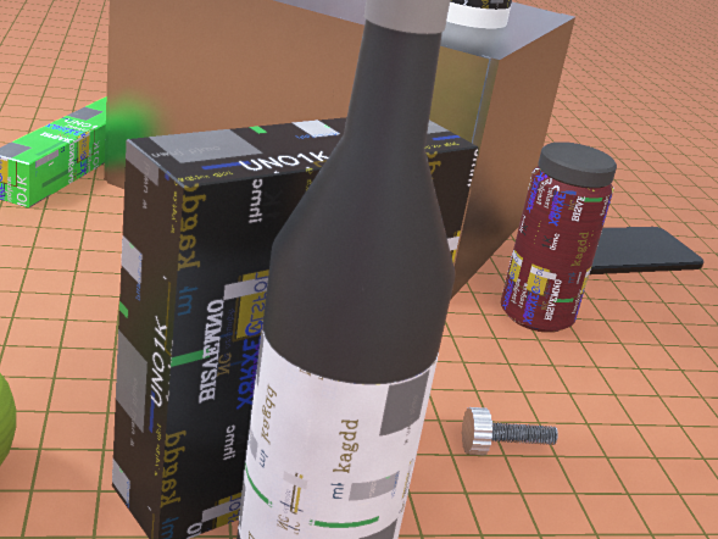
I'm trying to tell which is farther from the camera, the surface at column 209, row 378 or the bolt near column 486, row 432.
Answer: The bolt near column 486, row 432
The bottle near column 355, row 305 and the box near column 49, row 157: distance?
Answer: 0.525 m
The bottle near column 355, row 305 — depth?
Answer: 0.365 m
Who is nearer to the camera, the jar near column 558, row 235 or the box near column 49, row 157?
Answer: The jar
